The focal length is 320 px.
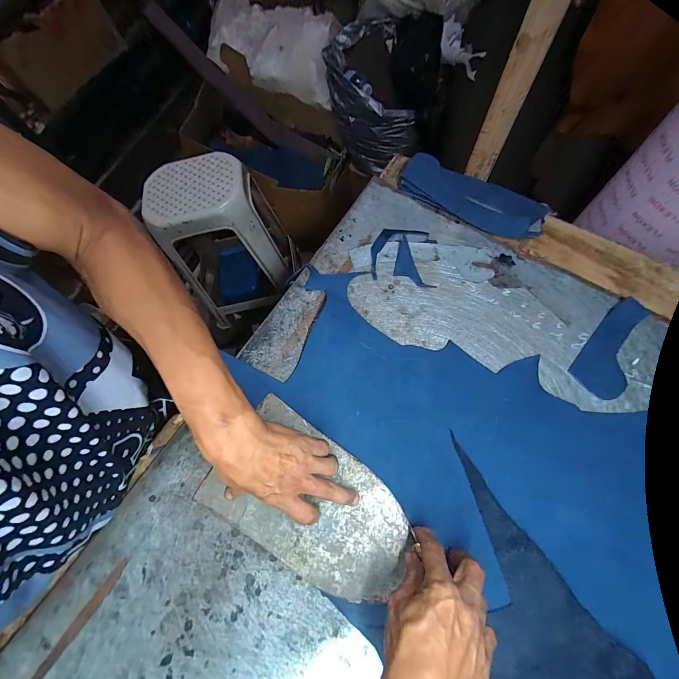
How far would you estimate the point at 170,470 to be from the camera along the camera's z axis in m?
0.390

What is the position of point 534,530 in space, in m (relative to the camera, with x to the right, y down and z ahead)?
(0.220, 0.216, 0.358)

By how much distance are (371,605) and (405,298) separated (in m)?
0.373

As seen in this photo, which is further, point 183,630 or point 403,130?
point 403,130

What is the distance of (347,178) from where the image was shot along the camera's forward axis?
1.383m

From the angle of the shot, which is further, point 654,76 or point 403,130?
point 403,130

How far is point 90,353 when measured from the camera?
11.20 inches

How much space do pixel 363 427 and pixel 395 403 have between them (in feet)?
0.170

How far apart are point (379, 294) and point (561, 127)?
101.3 centimetres

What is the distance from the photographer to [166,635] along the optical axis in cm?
33.7

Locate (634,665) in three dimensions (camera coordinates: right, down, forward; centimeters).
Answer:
(28.7, 31.7, 30.7)

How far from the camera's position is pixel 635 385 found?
40.7 cm

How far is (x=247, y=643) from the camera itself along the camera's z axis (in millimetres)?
335

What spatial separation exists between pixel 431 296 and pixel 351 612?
39.4 cm

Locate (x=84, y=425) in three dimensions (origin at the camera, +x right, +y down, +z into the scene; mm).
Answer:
(-218, 74, 271)

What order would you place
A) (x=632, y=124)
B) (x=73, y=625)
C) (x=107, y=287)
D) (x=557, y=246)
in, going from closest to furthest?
(x=107, y=287) < (x=73, y=625) < (x=557, y=246) < (x=632, y=124)

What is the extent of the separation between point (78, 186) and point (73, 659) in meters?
0.464

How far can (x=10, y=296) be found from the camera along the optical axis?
0.704ft

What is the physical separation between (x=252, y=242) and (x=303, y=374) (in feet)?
2.615

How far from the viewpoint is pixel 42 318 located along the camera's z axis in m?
0.235

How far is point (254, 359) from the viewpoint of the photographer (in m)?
0.439

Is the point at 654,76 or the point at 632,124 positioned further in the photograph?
the point at 632,124

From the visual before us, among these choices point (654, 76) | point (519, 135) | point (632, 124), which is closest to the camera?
point (654, 76)
